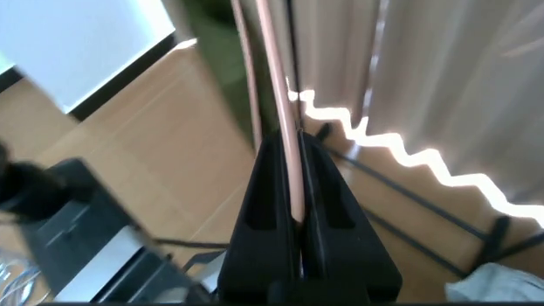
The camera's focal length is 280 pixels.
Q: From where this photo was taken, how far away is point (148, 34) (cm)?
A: I'd estimate 187.2 centimetres.
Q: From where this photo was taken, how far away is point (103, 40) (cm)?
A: I'd estimate 168.8 centimetres.
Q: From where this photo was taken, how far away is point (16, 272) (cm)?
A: I'd estimate 132.4 centimetres.
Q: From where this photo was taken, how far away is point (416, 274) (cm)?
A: I'd estimate 100.9 centimetres.
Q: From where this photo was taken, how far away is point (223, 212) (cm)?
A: I'd estimate 127.3 centimetres.
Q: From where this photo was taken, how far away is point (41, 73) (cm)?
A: I'd estimate 151.4 centimetres.
